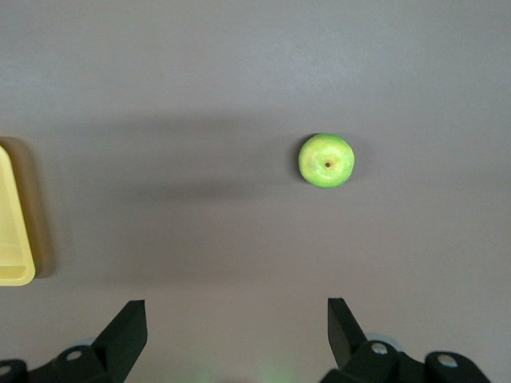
The distance separating the round green apple located at (325, 157) from the fingertips is 32.3 cm.
